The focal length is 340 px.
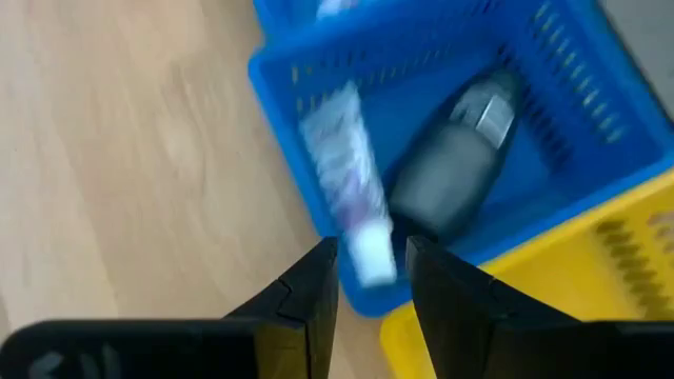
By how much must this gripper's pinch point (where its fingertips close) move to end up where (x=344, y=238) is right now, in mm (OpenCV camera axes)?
(-9, 0, 26)

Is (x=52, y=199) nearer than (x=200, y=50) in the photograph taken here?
Yes

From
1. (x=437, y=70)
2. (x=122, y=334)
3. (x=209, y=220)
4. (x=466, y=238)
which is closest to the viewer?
(x=122, y=334)

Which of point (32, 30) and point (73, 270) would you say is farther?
point (32, 30)

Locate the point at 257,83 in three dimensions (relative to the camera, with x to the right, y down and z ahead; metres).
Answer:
(-0.034, -0.044, 0.139)

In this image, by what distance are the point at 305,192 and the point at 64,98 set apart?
0.157 metres

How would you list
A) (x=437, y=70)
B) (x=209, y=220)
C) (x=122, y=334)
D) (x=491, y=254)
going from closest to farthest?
(x=122, y=334) → (x=491, y=254) → (x=209, y=220) → (x=437, y=70)

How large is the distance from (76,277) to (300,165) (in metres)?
0.131

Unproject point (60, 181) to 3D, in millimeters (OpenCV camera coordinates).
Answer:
(-146, -5, 177)

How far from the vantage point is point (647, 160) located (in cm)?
14.5

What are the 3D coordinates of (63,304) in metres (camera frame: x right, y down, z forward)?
(-0.135, 0.055, 0.165)

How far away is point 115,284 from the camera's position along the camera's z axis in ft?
0.553

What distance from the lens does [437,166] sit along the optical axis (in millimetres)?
150

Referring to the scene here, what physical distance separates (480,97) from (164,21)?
0.185 metres

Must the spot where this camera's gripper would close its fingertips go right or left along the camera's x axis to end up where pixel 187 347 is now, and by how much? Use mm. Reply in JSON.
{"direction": "left", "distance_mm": 26}

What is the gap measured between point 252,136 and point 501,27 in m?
0.149

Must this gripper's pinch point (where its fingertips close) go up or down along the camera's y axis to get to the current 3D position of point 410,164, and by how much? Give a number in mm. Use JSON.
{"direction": "up", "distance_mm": 31}

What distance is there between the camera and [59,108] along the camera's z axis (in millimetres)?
185

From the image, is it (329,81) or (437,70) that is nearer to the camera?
(329,81)

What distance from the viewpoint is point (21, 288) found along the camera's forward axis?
0.165 m

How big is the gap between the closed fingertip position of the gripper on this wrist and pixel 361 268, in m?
0.026

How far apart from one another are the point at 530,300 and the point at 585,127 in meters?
0.142

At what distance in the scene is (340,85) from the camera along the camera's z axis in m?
0.176

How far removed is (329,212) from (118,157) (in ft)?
0.412

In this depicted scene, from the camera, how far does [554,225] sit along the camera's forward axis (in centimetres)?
13.5

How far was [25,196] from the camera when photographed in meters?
0.174

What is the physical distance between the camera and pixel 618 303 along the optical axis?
0.183 meters
